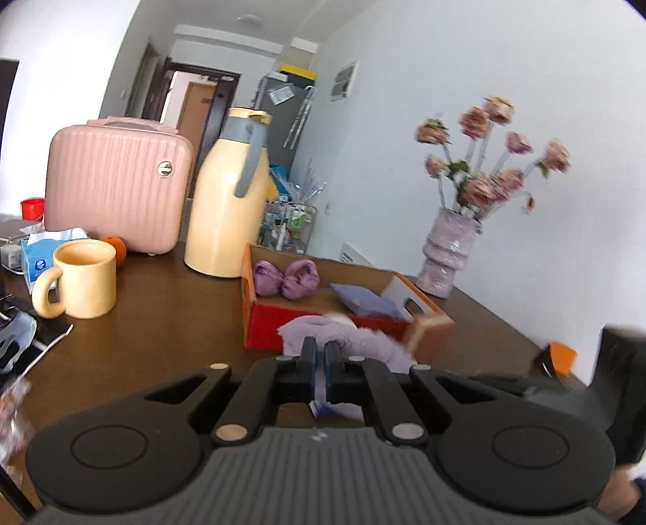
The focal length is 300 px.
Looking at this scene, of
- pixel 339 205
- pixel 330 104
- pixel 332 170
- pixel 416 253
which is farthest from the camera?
pixel 330 104

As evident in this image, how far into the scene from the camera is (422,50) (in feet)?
4.01

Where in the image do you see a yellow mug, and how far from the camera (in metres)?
(85, 279), 0.281 metres

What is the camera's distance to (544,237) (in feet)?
2.23

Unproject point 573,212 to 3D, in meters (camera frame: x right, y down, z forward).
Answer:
(0.682, -0.158, 0.590)

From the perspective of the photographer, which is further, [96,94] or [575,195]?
[96,94]

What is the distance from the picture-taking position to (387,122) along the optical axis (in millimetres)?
1498

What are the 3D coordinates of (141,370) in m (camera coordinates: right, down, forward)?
(-0.191, 0.106, 0.267)

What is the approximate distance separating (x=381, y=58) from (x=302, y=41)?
2070 millimetres

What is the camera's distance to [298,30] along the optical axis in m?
2.74

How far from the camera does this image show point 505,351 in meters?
0.57

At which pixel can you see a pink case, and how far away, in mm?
[117,190], 430 mm

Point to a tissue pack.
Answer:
(36, 259)

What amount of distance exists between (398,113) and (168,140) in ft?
4.38

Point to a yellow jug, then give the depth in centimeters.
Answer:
[226, 210], 48.9 centimeters

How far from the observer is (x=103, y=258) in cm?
33.5

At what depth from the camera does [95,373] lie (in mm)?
232

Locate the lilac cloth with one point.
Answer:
[343, 339]

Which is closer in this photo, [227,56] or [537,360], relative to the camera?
[537,360]

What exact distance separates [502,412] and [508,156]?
1018mm

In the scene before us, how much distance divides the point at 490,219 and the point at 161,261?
943 mm

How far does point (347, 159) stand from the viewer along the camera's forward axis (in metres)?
1.90

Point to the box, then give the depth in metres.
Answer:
(263, 327), 0.357 metres
